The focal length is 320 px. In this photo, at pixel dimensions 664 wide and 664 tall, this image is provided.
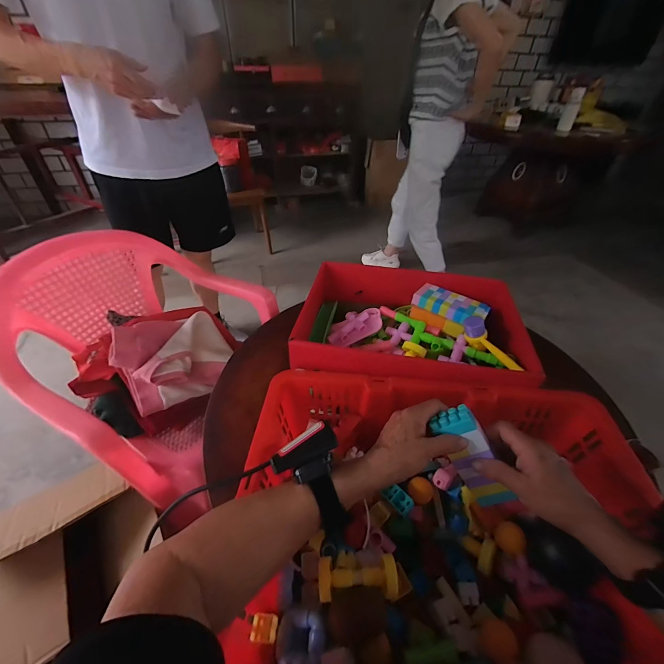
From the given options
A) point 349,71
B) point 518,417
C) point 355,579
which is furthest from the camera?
point 349,71

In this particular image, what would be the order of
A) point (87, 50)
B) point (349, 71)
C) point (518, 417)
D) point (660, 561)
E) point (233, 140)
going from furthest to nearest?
point (349, 71) → point (233, 140) → point (87, 50) → point (518, 417) → point (660, 561)

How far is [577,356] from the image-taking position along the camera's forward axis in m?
1.35

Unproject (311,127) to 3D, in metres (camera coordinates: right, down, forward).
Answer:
(-0.144, -1.429, 2.234)

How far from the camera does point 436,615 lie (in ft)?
1.26

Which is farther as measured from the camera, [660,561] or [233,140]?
[233,140]

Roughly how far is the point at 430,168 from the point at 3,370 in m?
1.47

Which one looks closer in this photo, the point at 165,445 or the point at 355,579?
the point at 355,579

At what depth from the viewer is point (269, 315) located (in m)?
0.87

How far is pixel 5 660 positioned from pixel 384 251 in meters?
1.86

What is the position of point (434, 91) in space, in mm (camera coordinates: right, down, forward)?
(365, -857, 1136)

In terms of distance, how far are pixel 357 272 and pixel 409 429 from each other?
16.76 inches

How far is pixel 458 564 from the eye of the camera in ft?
1.38

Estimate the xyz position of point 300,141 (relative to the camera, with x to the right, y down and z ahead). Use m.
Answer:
(-0.221, -1.346, 2.253)

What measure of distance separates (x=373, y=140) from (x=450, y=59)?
1277mm

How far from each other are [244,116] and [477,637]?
102.16 inches

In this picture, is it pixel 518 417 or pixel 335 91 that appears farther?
pixel 335 91

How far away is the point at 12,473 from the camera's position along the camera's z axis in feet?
3.35

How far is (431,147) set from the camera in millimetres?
1284

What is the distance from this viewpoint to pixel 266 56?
209.0 cm

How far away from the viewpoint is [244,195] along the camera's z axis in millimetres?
1855

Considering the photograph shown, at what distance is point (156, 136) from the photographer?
85.4 cm

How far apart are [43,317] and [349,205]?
2269 millimetres
